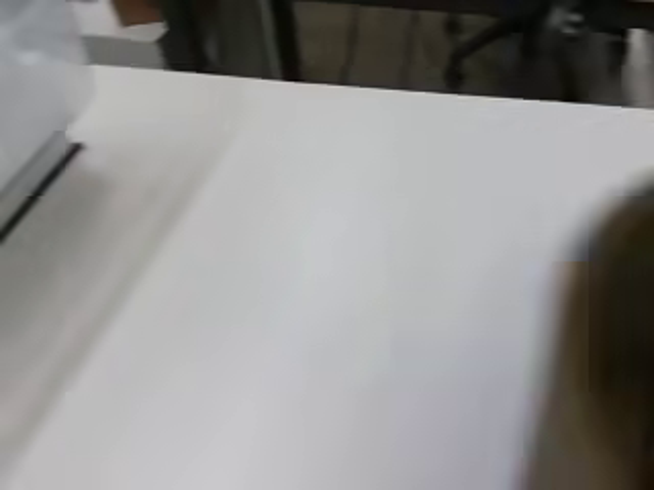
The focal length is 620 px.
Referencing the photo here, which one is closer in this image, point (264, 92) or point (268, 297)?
point (268, 297)

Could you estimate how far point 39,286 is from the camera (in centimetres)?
40.4

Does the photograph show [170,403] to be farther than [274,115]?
No

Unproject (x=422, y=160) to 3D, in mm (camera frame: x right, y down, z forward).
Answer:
(69, -64, 466)

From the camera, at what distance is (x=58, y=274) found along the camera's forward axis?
1.345 feet

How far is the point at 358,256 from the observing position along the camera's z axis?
0.41m

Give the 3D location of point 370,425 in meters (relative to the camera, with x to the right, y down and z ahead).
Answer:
(0.021, 0.094, 0.324)

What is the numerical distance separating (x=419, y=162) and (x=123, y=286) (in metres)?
0.23

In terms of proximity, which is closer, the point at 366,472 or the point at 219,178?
the point at 366,472

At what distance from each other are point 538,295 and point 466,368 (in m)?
0.07

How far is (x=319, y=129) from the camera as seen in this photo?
50.0cm

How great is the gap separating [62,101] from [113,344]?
18.5 centimetres

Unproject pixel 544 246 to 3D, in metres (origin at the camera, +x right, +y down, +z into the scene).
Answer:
(0.138, 0.001, 0.400)

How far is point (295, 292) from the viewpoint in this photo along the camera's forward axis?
1.271 ft

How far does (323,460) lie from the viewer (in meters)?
0.31

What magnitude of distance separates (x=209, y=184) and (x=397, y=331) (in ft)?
0.62

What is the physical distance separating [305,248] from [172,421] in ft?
0.46

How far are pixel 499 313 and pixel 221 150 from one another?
0.820ft

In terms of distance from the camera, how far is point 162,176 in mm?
472

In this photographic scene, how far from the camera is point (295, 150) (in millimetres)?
483

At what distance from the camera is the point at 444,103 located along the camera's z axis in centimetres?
51.0
